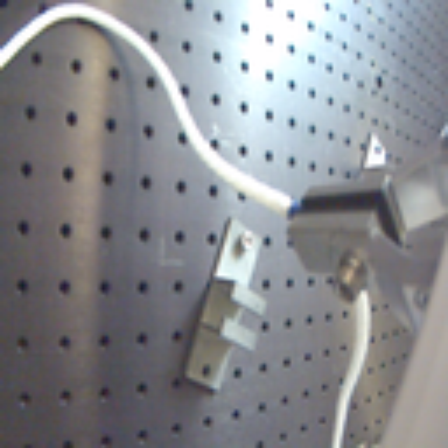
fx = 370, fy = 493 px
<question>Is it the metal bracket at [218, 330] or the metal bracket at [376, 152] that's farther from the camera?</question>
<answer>metal bracket at [376, 152]</answer>
